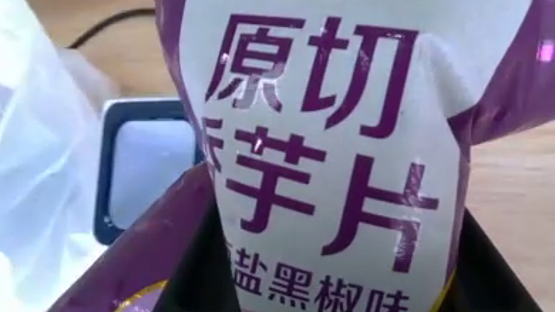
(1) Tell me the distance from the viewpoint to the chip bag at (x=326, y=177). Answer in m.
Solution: About 0.071 meters.
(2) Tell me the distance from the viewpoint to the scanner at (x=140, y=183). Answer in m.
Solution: About 0.278 meters.
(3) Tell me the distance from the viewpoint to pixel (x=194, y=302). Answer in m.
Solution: About 0.083 meters.
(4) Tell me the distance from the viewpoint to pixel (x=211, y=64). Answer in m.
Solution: About 0.078 meters.
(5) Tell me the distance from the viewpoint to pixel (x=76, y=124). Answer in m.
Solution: About 0.305 meters.
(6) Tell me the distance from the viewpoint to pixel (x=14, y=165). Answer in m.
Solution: About 0.278 meters.
